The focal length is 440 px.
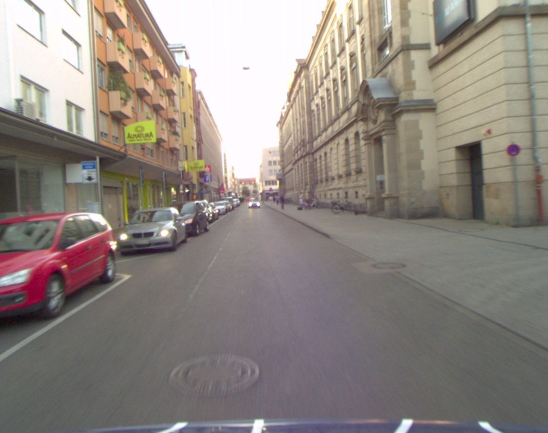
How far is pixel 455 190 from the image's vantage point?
61.3 ft

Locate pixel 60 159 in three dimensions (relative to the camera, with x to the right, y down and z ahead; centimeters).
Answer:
(-876, -236, 1763)

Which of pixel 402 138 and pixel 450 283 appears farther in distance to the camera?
pixel 402 138

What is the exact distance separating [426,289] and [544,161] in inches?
391

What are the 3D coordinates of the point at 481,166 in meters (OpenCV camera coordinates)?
(8.31, -2.04, 17.80)

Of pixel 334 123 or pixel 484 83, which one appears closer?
pixel 484 83

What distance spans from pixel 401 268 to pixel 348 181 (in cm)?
2688

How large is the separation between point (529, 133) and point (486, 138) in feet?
5.32

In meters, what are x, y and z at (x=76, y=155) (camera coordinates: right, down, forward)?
(-8.80, -2.73, 19.10)

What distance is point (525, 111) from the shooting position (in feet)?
47.8

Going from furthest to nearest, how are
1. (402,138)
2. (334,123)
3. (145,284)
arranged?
(334,123)
(402,138)
(145,284)

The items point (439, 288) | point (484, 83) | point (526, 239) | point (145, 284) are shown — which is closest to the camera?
point (439, 288)

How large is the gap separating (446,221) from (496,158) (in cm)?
419

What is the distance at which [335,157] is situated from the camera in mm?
40076

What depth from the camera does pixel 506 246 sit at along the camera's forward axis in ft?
38.4

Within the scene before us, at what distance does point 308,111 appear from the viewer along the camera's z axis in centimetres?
5335

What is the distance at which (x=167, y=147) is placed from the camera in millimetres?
39548

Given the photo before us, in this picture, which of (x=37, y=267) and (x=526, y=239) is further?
(x=526, y=239)

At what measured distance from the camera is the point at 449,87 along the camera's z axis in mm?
18633

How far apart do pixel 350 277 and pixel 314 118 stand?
45.4 metres

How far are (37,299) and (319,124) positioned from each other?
4528cm

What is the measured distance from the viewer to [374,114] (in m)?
23.7

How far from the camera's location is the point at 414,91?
20.1 m
